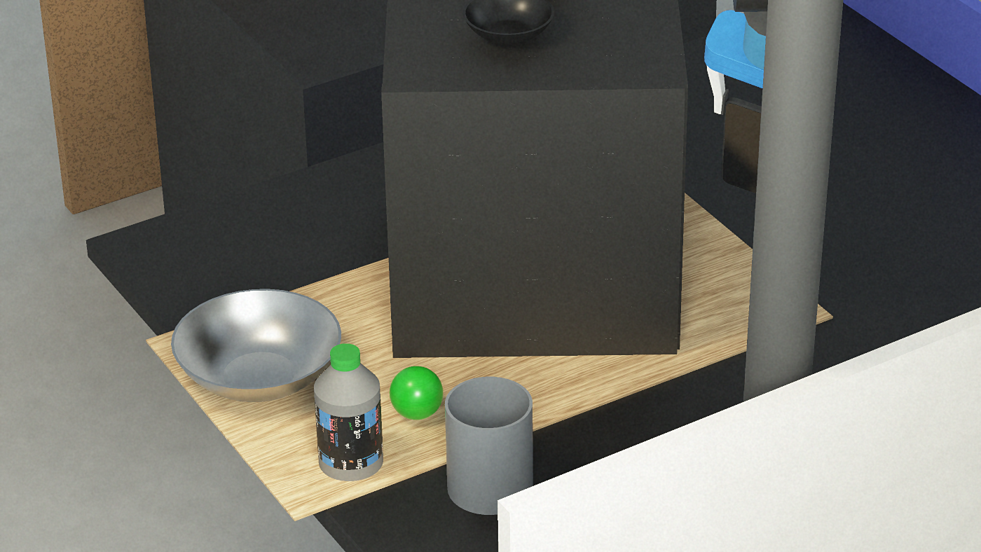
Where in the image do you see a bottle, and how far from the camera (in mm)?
(348, 417), 2753 mm

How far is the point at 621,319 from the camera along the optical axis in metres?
2.944

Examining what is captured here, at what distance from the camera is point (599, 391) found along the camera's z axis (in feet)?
9.572

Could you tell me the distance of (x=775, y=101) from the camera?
91.17 inches

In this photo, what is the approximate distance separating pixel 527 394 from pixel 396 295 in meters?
0.249

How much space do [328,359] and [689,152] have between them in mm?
638

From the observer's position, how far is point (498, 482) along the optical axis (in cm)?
273.4

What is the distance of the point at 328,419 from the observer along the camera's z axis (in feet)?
9.056

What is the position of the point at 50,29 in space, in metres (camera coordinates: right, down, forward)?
(-0.729, -0.409, 4.539)

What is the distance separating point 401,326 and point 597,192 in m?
0.268

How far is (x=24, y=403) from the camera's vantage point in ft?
14.149

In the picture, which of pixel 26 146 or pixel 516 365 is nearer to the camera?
pixel 516 365

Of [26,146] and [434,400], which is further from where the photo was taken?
[26,146]

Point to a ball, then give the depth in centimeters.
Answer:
(416,393), 284.5 centimeters

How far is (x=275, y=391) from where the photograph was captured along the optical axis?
2.858 metres

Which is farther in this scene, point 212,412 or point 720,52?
point 212,412

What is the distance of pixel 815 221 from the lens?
7.877 ft

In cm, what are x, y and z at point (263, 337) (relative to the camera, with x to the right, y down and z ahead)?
(-24.7, 6.7, 298.9)

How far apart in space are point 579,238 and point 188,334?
43.6cm
